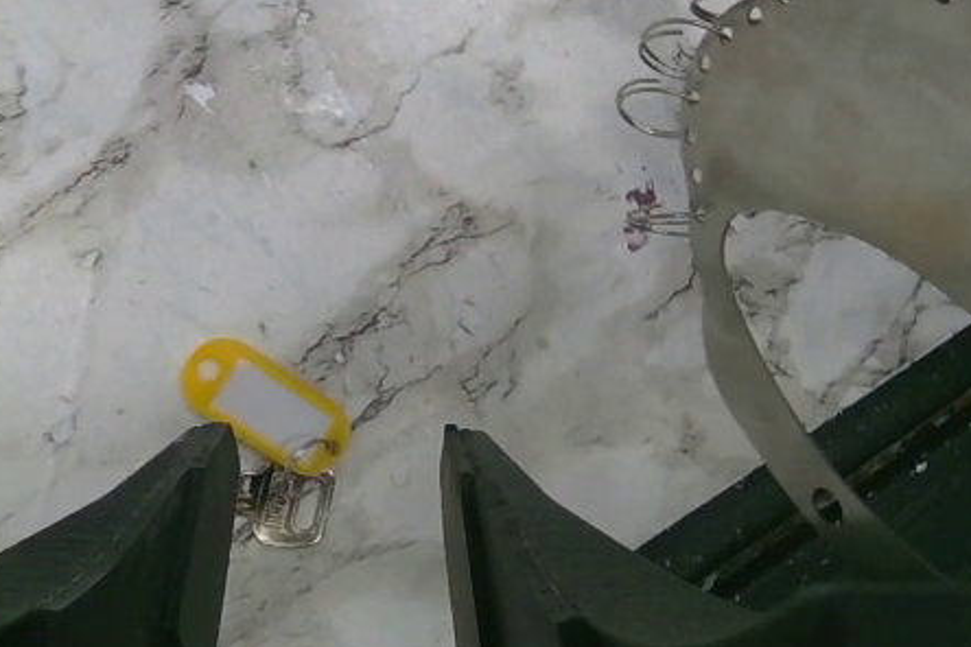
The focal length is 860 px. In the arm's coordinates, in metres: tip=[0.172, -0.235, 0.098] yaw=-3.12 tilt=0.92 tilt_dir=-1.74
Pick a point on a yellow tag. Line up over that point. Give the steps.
Yellow tag: at (241, 387)
Where the gripper would land: (277, 415)
Gap right in the image ≈ -0.009 m
Gap up in the image ≈ 0.007 m
Image right, in the arm's axes = (cos(yaw), sin(yaw)) = (cos(-3.12), sin(-3.12)) = (-1.000, -0.022)
Image up, in the arm's axes = (-sin(yaw), cos(yaw)) = (0.022, -1.000)
Move = gap right × image right + gap up × image up = -0.009 × (-1.000, -0.022) + 0.007 × (0.022, -1.000) = (0.009, -0.007) m
New position = tip + move = (0.172, -0.235) + (0.009, -0.007) = (0.181, -0.242) m
Distance to move = √(0.009² + (-0.007)²) = 0.011 m
Lined up to begin with (within 0.02 m)? 0.011 < 0.02, so yes
